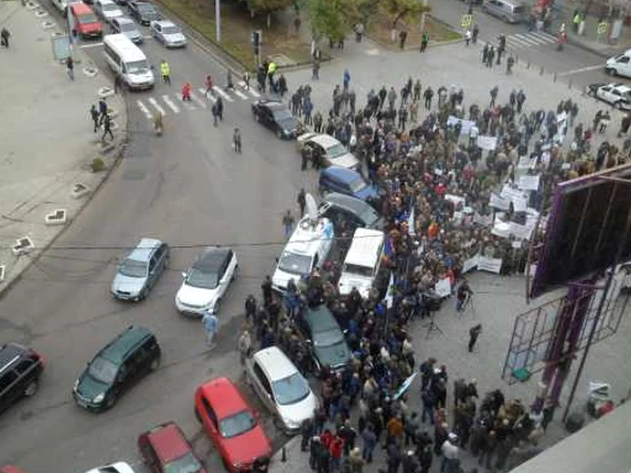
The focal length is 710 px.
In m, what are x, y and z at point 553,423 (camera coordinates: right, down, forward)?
(5.98, 4.71, 17.64)

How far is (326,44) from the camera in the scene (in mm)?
41304

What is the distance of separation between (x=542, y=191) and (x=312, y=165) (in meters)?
9.27

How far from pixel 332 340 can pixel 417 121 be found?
16.7m

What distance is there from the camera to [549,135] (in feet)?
96.7

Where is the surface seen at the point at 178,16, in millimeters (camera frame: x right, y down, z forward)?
(-8513, -13718, 44384)

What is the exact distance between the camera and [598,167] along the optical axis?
26473 millimetres

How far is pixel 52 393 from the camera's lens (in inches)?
731

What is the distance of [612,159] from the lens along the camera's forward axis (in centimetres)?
2527

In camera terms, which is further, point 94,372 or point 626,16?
point 626,16

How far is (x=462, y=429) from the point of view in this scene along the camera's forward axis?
1681 centimetres

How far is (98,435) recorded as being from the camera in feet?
57.1

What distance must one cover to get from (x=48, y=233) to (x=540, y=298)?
16691mm

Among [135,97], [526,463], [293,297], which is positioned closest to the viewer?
[526,463]

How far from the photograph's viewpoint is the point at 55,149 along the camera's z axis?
2978 cm

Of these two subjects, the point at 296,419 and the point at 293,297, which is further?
the point at 293,297

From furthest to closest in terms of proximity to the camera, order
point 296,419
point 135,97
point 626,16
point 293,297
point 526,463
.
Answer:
point 626,16 > point 135,97 > point 293,297 > point 296,419 > point 526,463

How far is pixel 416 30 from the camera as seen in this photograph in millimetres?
44341

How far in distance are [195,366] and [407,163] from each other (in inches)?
460

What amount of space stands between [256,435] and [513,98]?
21.8 metres

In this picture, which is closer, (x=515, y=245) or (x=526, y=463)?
(x=526, y=463)

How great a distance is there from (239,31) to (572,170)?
24201 millimetres

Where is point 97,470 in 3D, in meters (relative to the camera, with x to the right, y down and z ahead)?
(-4.67, 5.02, 15.42)
